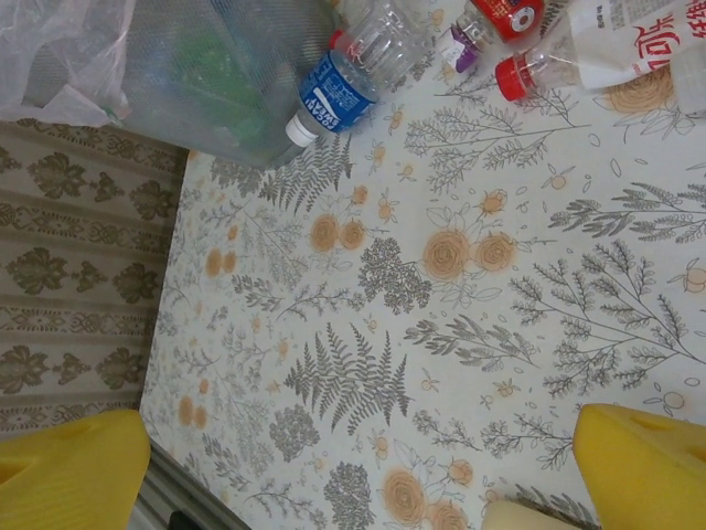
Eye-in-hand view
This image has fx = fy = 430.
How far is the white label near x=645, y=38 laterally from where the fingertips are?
right: 171 millimeters

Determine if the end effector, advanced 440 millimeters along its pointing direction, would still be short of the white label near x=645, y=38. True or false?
false

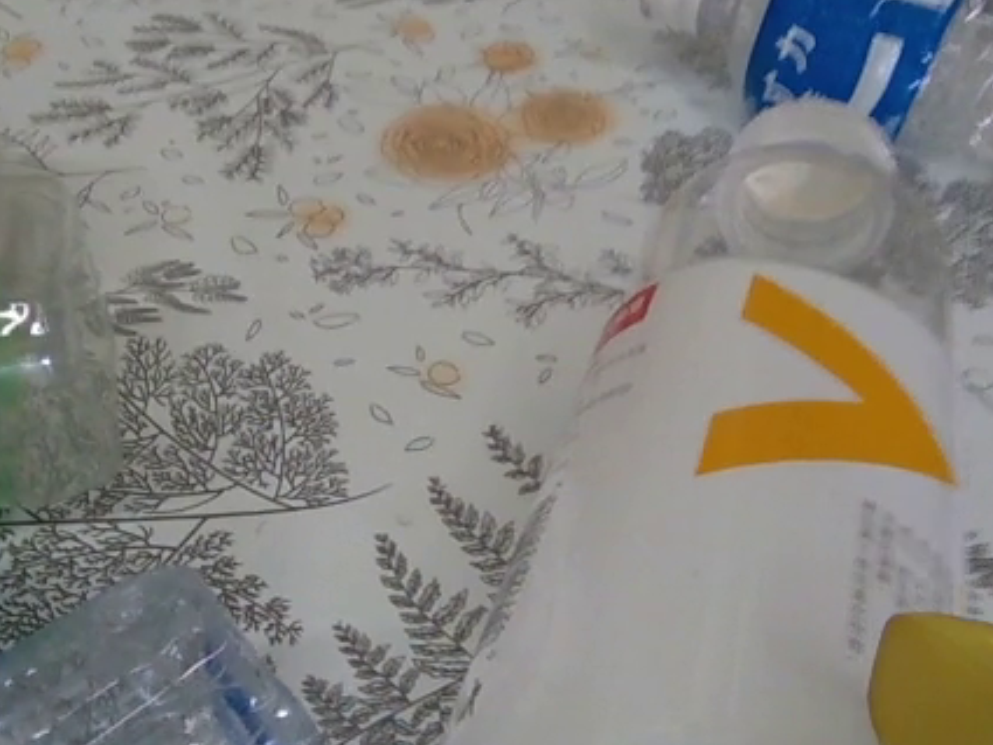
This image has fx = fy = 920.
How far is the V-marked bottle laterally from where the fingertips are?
right: 45 millimeters

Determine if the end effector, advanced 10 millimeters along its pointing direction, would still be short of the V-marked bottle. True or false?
true

